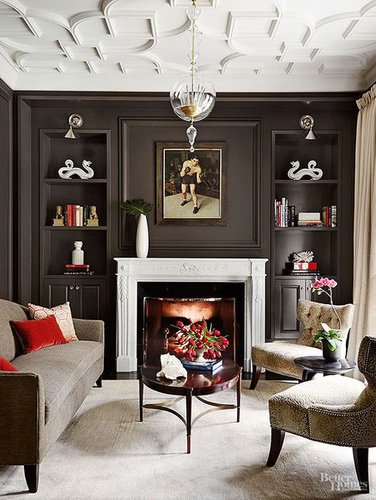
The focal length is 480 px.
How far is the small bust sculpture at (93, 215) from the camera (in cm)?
526.6
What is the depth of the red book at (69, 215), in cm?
519.5
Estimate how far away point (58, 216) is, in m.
5.227
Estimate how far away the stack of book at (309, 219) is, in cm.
517.2
